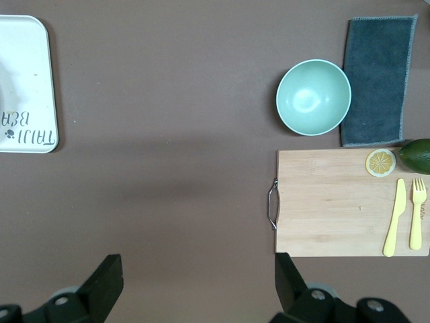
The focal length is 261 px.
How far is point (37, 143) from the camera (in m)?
0.54
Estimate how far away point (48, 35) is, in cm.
50.7
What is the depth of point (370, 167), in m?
0.52
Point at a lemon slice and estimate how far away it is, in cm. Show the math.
Position in the image: (381, 162)
Edges: (365, 163), (395, 163)
Size in pixels = 395 - 365 = 30 px
Real size: about 6.2 cm
Distance from the camera = focal length * real size / size in pixels = 261 * 6.2 / 30 = 53.9 cm
